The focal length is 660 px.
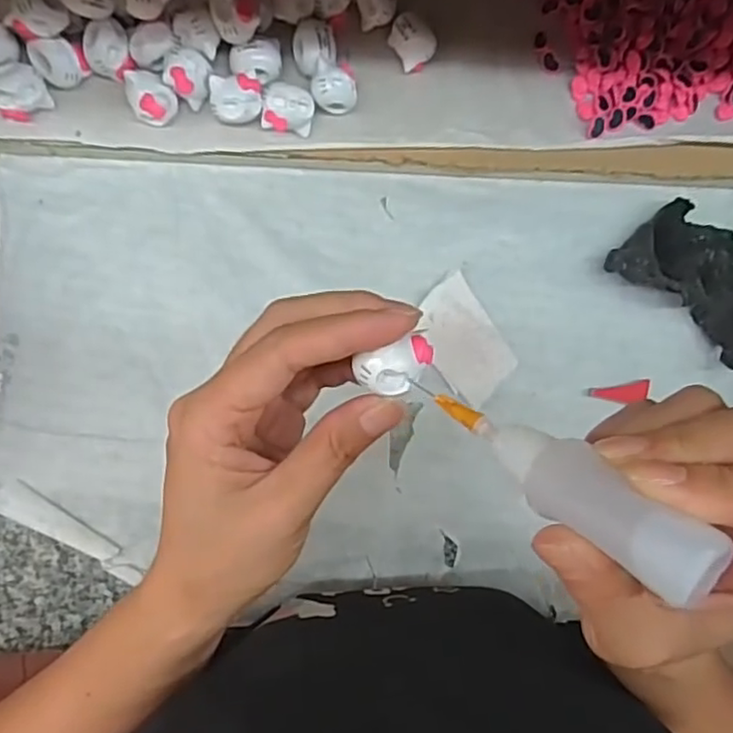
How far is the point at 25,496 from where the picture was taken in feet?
1.153

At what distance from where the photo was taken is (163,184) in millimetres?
375

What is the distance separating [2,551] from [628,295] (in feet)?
1.235

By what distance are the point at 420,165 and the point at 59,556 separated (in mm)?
287

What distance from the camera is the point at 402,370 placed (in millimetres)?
209

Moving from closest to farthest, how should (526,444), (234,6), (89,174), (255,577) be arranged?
(526,444), (255,577), (234,6), (89,174)

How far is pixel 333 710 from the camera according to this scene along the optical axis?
0.223 metres

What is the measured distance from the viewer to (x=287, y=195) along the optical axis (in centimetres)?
37.9

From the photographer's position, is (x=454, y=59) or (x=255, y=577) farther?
(x=454, y=59)

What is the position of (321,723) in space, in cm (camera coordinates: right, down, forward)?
(-1.6, 12.4, 21.6)

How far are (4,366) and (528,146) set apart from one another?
0.303m

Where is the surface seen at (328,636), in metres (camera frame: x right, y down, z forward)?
(-0.016, 0.117, 0.275)

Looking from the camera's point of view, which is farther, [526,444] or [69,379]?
[69,379]

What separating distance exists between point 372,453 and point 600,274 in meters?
0.168

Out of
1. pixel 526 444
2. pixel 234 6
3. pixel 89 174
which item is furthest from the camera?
pixel 89 174

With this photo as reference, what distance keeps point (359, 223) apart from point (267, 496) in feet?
0.697

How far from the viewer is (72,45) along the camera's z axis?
350 mm

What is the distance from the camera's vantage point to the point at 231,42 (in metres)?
0.345

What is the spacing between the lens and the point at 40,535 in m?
0.353

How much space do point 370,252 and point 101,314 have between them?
14.7cm

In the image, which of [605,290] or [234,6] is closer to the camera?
[234,6]

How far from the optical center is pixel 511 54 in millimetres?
385

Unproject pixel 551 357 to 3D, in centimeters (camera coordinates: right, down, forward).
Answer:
(10.9, -0.4, 38.6)
